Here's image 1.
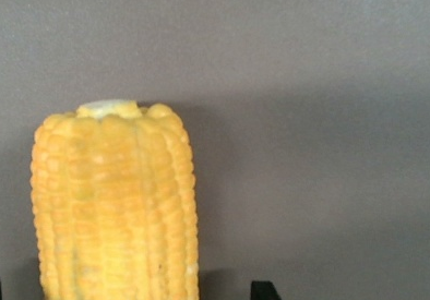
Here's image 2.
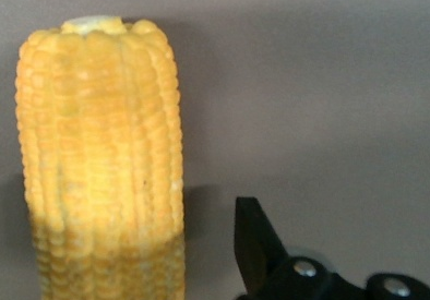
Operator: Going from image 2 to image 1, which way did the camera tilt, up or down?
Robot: up
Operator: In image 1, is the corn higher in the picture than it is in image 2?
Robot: no
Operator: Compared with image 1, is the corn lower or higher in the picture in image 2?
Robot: higher
